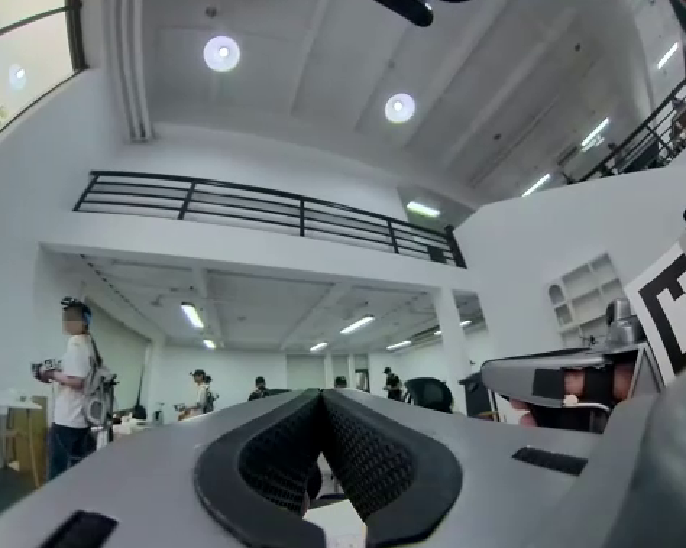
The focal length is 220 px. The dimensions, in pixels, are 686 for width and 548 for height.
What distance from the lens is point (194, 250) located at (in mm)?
1823

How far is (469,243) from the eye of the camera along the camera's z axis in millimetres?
3743

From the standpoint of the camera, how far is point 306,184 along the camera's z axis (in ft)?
10.862

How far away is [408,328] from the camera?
6.112 meters

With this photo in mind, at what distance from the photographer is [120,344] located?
2945 mm

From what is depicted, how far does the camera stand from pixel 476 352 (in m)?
5.467

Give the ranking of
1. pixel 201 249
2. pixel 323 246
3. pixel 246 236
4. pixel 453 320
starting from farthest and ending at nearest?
pixel 453 320 → pixel 323 246 → pixel 246 236 → pixel 201 249

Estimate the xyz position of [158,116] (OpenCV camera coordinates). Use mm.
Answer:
(-2951, -2691, 2400)

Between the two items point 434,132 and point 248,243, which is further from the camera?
point 434,132

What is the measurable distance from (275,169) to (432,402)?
139.74 inches

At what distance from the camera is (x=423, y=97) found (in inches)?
147.07

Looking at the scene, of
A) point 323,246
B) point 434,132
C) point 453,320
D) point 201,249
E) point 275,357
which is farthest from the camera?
point 275,357

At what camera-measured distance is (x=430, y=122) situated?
4256 millimetres

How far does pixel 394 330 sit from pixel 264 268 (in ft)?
15.849

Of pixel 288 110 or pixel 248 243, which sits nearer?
pixel 248 243

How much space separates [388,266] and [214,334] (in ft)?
14.277

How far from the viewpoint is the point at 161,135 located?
8.311 feet

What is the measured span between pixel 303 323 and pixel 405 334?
11.672ft

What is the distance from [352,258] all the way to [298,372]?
15.729 ft

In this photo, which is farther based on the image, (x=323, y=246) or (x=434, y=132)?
(x=434, y=132)

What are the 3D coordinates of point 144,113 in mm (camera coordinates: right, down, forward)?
(-2823, -2438, 2001)

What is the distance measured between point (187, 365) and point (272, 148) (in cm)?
561.1

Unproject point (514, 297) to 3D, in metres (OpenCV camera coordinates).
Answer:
(2.628, 0.330, 2.930)
